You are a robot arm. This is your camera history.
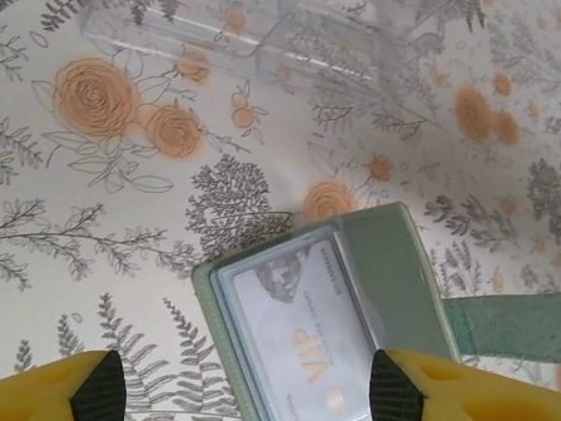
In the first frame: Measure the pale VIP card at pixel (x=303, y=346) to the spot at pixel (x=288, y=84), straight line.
~0.15 metres
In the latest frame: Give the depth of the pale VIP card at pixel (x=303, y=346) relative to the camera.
~0.24 metres
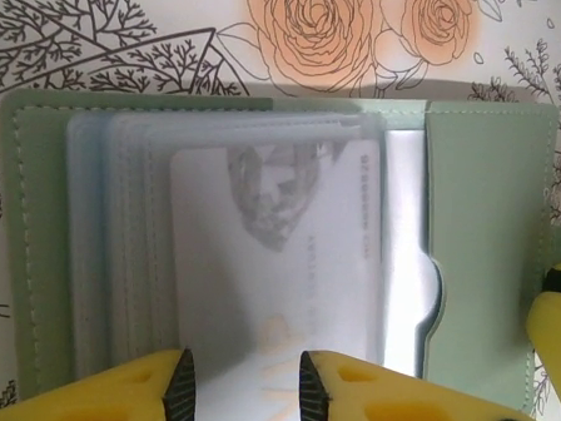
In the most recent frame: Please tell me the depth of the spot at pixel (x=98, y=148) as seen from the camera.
~0.09 metres
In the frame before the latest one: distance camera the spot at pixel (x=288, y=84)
~0.29 metres
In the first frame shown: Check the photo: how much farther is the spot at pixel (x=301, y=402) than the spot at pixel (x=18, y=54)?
~0.04 metres
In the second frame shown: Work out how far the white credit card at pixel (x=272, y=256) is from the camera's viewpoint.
~0.11 metres
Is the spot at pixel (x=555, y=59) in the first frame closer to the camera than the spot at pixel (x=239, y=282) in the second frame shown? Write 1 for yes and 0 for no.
0
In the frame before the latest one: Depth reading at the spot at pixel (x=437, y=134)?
~0.36 metres
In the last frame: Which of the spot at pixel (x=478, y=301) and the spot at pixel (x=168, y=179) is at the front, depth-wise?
the spot at pixel (x=168, y=179)
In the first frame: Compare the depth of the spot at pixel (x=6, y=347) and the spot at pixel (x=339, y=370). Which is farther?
the spot at pixel (x=339, y=370)
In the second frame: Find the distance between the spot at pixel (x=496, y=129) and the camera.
~0.15 metres
